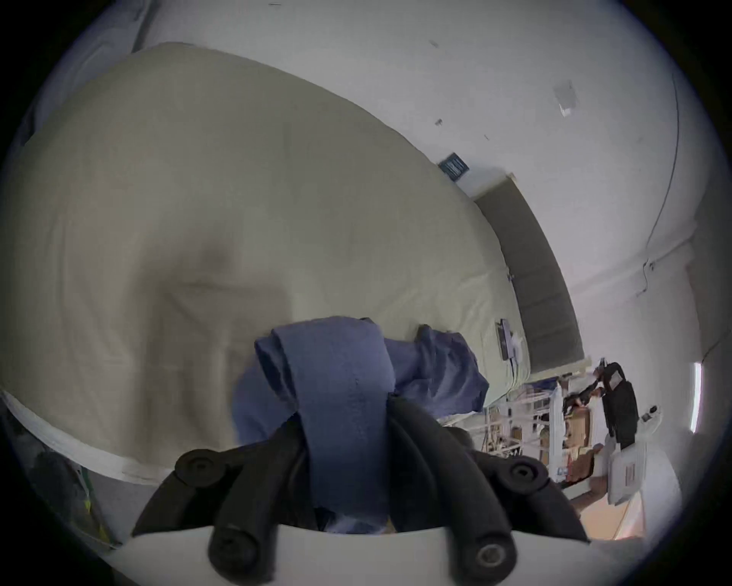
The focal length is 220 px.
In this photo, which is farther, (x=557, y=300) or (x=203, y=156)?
(x=557, y=300)

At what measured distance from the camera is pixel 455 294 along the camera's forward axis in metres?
0.556

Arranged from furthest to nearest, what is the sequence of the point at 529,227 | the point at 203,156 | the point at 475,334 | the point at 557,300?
the point at 529,227 > the point at 557,300 > the point at 475,334 > the point at 203,156

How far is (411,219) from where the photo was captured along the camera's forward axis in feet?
1.778

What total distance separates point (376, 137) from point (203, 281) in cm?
72.7

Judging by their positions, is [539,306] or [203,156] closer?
[203,156]

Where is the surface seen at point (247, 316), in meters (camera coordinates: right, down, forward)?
(-0.134, 0.025, 0.219)

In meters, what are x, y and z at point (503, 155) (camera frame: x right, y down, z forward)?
(0.849, -0.861, 0.985)

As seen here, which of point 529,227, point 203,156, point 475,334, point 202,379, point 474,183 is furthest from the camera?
point 474,183

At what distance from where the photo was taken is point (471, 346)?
20.87 inches

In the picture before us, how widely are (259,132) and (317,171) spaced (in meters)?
0.148

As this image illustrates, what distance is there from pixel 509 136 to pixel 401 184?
977 millimetres

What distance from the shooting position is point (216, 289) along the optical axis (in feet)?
0.669

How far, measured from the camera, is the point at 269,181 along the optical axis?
291mm

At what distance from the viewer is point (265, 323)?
0.231 meters

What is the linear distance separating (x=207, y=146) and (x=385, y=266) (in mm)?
384

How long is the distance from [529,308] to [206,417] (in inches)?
47.21

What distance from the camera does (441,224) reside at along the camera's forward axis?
66.6 centimetres

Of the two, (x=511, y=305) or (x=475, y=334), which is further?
(x=511, y=305)

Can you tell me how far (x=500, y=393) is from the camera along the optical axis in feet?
1.996

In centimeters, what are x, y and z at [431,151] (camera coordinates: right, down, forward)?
(36.7, -80.8, 102.2)

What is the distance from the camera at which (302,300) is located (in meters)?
0.271

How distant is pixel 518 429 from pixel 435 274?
8.408 feet
